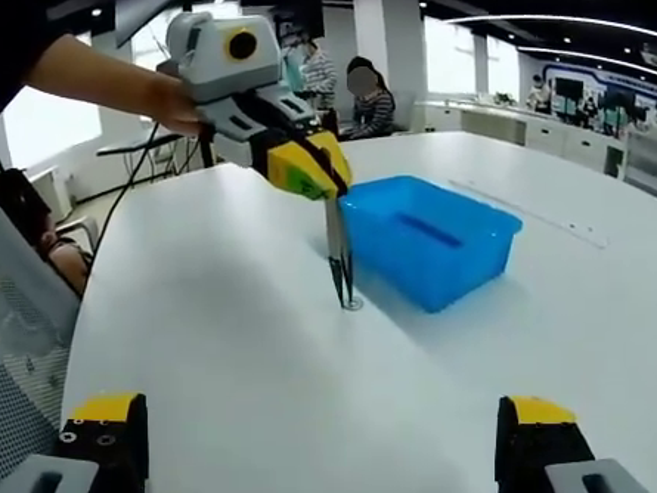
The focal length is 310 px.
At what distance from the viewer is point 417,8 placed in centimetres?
343.5

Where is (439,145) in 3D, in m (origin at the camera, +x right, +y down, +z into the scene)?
(0.316, -0.291, 0.821)

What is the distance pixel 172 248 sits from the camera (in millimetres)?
350

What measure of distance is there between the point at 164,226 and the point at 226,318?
0.843ft

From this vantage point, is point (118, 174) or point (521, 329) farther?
point (118, 174)

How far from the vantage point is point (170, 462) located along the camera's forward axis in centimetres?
12.2

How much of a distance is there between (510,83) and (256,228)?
22.258 ft

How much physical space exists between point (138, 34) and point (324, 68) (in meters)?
3.104

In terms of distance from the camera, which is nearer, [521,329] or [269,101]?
[521,329]

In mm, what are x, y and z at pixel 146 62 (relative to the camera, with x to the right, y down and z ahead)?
(-2455, -2547, 3181)

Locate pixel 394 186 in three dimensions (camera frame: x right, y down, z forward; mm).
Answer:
(79, -71, 361)

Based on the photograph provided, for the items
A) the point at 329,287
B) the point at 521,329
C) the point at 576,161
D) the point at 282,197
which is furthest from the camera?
the point at 576,161

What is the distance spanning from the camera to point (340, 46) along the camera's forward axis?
4.074m

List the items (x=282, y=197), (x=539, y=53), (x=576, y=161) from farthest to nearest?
(x=539, y=53) → (x=576, y=161) → (x=282, y=197)

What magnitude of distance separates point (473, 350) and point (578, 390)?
84 mm

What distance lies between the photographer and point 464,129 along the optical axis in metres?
2.759

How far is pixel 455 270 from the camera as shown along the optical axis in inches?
8.21

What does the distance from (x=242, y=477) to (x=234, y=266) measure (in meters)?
0.212

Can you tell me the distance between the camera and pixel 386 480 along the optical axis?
0.383ft

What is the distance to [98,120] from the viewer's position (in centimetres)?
317.2

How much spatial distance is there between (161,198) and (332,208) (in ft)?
1.592

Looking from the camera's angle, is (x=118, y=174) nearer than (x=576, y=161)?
No

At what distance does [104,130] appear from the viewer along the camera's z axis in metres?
3.273
